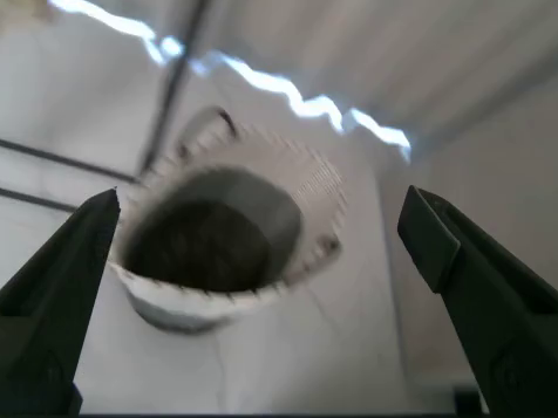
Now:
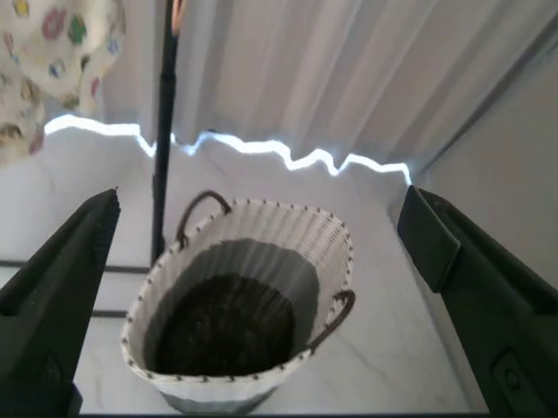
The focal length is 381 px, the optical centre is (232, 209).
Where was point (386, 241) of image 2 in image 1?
[368, 205]
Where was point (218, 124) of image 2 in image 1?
[232, 46]
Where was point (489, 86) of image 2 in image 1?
[512, 75]
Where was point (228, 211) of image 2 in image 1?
[233, 135]
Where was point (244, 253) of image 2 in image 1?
[236, 182]
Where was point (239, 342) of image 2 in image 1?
[210, 266]
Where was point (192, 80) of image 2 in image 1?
out of view
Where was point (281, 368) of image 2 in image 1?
[256, 294]
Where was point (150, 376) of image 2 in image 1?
[126, 275]
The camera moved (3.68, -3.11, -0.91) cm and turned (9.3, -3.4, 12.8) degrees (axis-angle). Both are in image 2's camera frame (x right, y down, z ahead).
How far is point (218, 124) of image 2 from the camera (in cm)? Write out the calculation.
Same point in image 1: (232, 46)
Lens distortion: small
Without the rotation = (232, 46) rotated by (-9.3, 3.4, -12.8) degrees = (226, 116)
Shift in x = 226 - 218 = 8 px, too small to triangulate
Depth ≈ 154.9 cm
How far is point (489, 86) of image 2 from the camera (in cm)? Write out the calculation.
Same point in image 1: (512, 75)
Lens distortion: small
Without the rotation = (512, 75) rotated by (-9.3, 3.4, -12.8) degrees = (501, 77)
Shift in x = 501 - 489 = 12 px
Pixels from centre = 501 - 232 = 269 px
Depth = (focal length · move right - pixels from centre · move ahead) / shift = (381 · 3.68 - 269 · (-0.91)) / 12 = (1402.08 - (-244.79)) / 12 = 1646.87 / 12 = 137.2 cm
